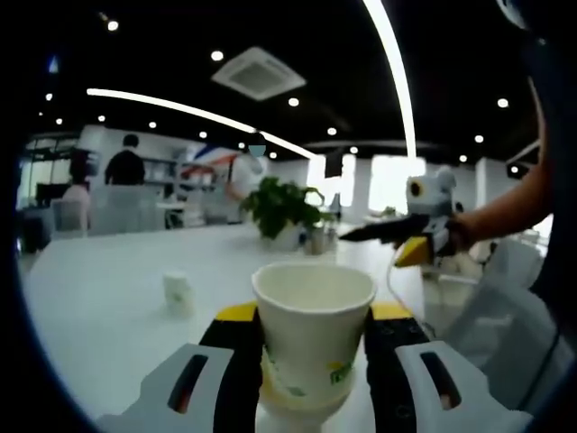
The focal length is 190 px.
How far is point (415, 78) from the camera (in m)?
1.867
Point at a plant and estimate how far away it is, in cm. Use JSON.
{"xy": [277, 205], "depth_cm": 70.2}
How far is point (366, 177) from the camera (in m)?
5.471
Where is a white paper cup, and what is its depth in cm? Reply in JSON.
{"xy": [313, 304], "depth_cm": 12.5}
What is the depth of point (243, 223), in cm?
145.4
